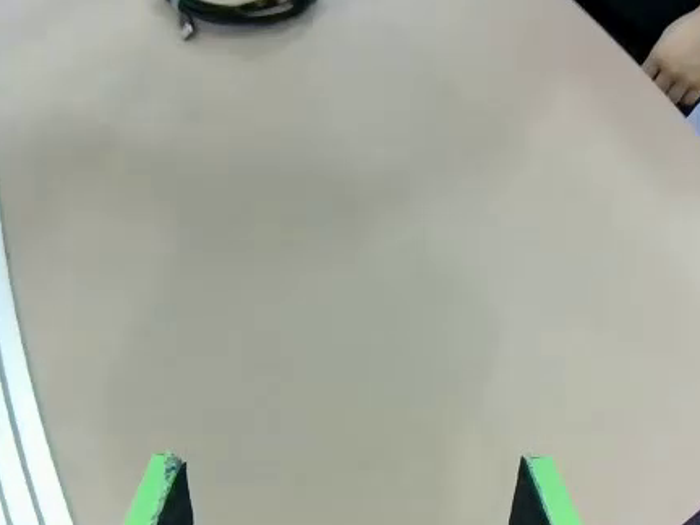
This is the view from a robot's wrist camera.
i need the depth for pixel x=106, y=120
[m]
0.428

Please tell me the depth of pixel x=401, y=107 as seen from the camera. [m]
0.458

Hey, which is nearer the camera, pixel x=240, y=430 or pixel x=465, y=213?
pixel x=240, y=430

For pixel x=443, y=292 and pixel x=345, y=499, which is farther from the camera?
pixel x=443, y=292

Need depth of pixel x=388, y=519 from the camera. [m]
0.298

